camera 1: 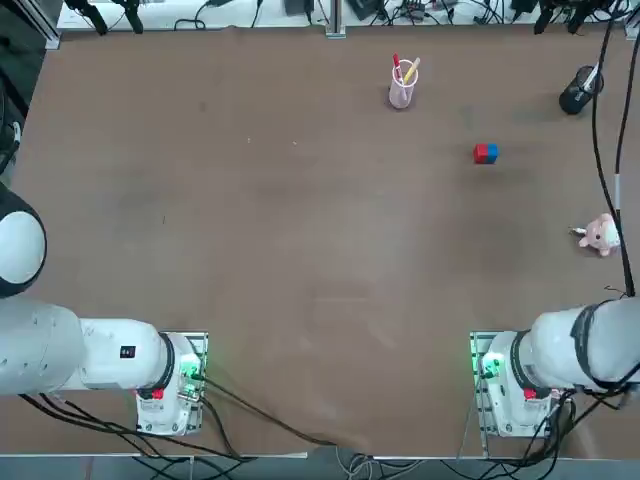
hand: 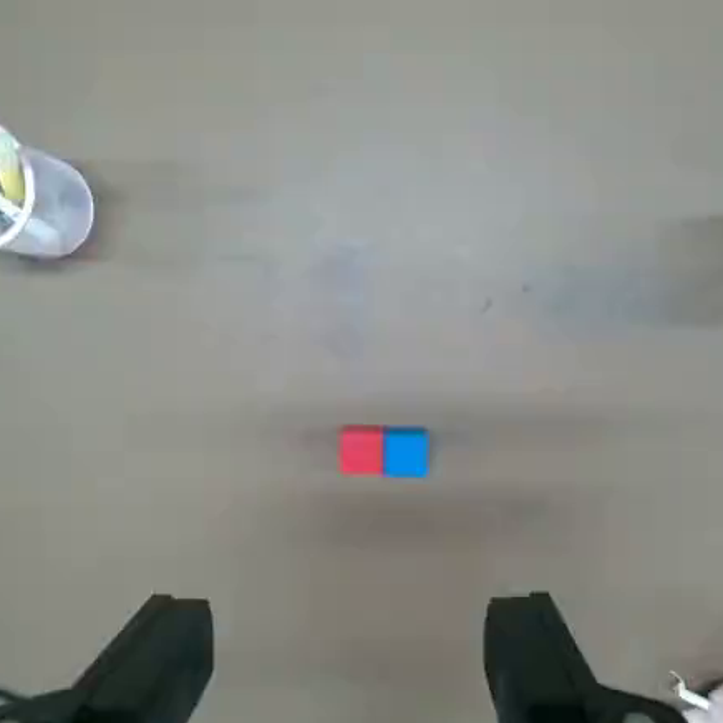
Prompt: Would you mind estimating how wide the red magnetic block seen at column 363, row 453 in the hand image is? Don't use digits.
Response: Three centimetres

